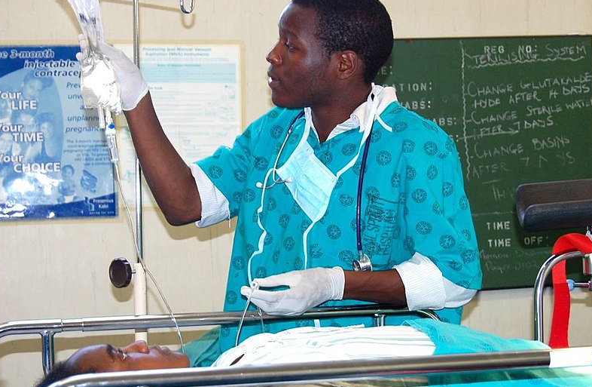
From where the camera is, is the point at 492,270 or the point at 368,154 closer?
the point at 368,154

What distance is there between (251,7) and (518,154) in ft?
4.55

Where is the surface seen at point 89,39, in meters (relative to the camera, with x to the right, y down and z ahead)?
(-0.46, -0.34, 1.81)

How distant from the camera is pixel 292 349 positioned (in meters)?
1.54

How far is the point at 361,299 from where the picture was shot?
1.93m

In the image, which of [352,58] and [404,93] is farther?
[404,93]

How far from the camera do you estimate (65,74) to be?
3.42 metres

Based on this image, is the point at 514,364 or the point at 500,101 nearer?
the point at 514,364

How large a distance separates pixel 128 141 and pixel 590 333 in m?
2.31

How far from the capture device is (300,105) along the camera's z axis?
2.09 meters

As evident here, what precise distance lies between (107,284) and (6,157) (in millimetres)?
685

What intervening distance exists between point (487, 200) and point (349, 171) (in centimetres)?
180

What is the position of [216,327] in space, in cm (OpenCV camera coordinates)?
(-24, 40, 237)

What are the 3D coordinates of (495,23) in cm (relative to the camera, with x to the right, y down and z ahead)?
(92, -78, 372)

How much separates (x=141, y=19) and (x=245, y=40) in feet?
1.49

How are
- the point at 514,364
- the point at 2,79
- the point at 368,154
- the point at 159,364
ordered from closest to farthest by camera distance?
1. the point at 514,364
2. the point at 159,364
3. the point at 368,154
4. the point at 2,79

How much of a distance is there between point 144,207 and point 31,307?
63 cm

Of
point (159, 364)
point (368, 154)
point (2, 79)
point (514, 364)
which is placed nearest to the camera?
point (514, 364)

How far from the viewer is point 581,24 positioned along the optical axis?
3.81 metres

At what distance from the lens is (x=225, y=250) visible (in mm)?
3545

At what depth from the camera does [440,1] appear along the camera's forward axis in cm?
368

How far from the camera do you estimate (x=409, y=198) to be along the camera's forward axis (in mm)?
1999

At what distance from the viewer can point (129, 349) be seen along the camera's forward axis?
164 centimetres
